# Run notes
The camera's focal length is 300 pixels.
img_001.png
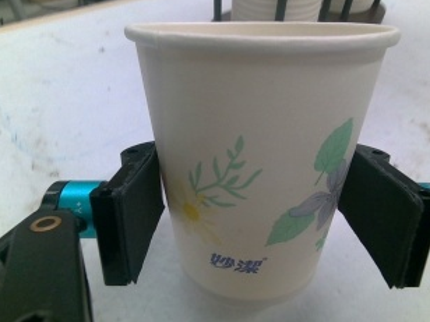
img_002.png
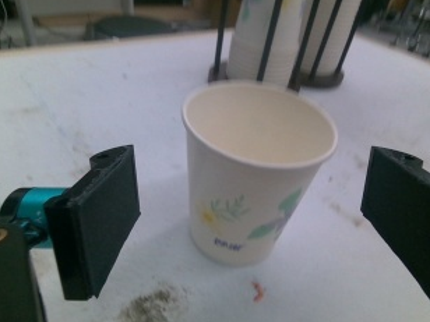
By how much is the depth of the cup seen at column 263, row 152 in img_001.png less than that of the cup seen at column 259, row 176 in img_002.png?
51 mm
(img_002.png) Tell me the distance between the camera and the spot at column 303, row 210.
~211 mm
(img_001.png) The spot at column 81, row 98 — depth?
~213 mm
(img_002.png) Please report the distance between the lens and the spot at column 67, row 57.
~360 mm
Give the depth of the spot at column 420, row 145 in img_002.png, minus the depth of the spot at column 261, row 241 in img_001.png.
221 mm
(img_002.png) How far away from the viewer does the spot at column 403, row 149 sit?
~290 mm
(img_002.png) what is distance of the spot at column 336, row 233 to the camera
~197 mm
